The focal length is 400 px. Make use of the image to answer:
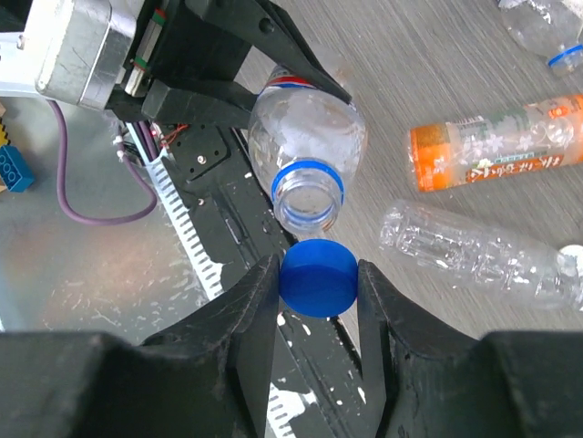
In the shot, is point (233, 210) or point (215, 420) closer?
point (215, 420)

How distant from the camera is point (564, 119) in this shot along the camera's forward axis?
313 mm

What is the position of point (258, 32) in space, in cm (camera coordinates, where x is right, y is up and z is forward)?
(-1.7, 10.0, 21.4)

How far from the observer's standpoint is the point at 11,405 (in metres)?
0.03

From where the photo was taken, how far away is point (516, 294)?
0.33 m

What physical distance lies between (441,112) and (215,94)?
0.27 metres

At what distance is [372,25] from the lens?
438mm

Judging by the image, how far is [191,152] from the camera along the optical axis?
1.666 ft

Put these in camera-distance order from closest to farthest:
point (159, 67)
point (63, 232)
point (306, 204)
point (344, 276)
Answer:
point (344, 276) → point (306, 204) → point (159, 67) → point (63, 232)

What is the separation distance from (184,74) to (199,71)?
1.4 cm

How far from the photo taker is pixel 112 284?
0.56 m

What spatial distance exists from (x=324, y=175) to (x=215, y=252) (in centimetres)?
35.7

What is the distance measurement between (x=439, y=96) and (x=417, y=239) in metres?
0.16

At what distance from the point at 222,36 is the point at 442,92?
268mm

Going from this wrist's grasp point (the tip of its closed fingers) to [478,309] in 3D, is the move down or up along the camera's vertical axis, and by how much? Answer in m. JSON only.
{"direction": "down", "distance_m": 0.077}

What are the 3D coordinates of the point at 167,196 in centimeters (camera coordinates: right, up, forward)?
(-16.0, 2.9, 52.8)

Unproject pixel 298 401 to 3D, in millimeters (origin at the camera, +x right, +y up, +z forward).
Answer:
(9, -212, 456)

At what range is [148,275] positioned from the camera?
0.54m

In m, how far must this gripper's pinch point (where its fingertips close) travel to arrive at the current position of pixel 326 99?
0.09

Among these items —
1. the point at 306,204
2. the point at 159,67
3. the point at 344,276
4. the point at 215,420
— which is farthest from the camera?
the point at 159,67

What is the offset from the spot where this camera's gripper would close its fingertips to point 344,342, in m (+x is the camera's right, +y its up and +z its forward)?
(0.051, -0.123, 0.294)

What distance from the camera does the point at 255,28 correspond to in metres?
0.21

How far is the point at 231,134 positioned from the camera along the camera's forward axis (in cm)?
49.6

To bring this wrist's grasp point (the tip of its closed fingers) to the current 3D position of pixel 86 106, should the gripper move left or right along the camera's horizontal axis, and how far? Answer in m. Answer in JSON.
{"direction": "left", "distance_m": 0.091}

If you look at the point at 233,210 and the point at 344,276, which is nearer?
the point at 344,276

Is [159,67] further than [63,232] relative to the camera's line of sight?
No

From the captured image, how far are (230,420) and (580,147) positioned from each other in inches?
14.35
